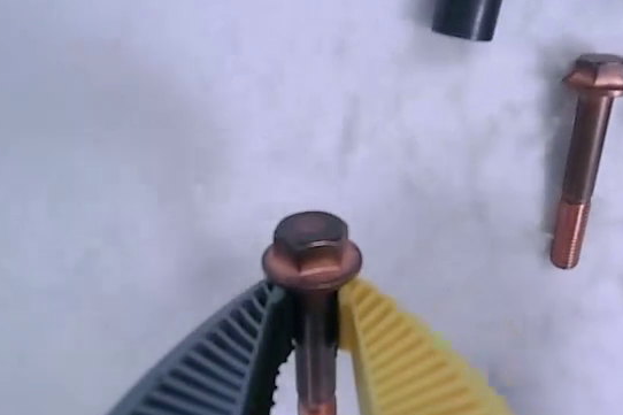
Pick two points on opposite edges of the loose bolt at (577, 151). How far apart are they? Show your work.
True size ≈ 5.8 cm
Edge pixels: (553, 223), (610, 54)
Apparent size = √((610 − 553)² + (223 − 54)²) = 178 px
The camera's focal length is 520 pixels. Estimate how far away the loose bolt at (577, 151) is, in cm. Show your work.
Distance from the camera = focal length × true size ÷ apparent size = 520 × 5.8 ÷ 178 = 16.9 cm
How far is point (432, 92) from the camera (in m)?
0.167
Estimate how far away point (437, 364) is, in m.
0.098
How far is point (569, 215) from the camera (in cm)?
17.7
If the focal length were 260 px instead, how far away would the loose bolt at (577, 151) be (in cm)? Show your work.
Distance from the camera = focal length × true size ÷ apparent size = 260 × 5.8 ÷ 178 = 8.5 cm
